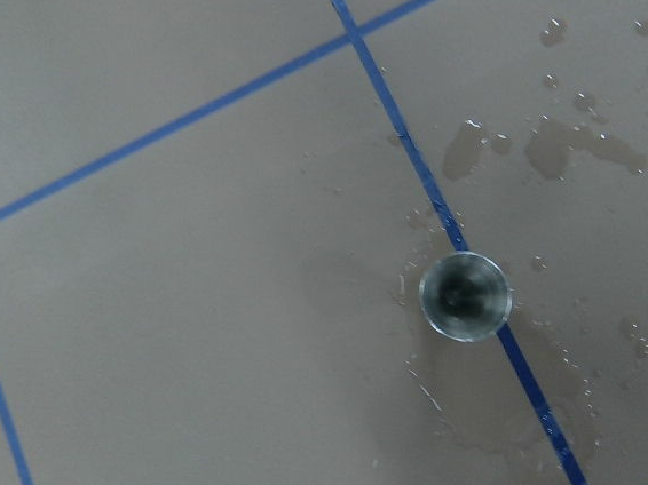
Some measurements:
How far from the spot at (x=65, y=85) is the spot at (x=456, y=238) in cm? Reply in plain English.
Answer:
That's roughly 36.6 cm.
How far is the spot at (x=444, y=185) to the spot at (x=276, y=63) in cm? Reply in plain English.
Answer:
17.4 cm or so.
Tell me the distance between the camera and the spot at (x=211, y=71). [cm] Reply in plain English.
Answer:
The depth is 45.3 cm.
